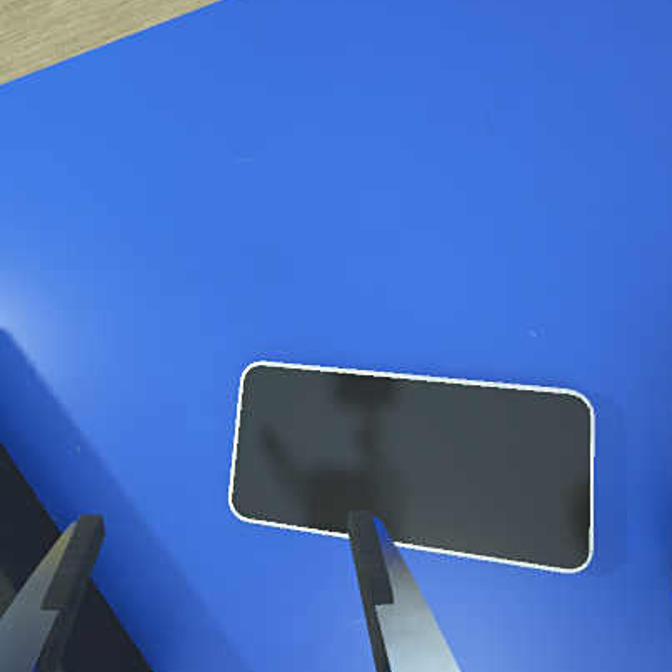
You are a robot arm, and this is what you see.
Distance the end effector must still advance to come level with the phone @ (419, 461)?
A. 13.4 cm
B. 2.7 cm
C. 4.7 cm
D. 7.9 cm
D
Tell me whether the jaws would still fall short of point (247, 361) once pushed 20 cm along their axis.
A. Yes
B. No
B
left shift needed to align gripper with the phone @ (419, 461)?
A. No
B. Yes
A
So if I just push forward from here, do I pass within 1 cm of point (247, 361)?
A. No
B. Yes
A
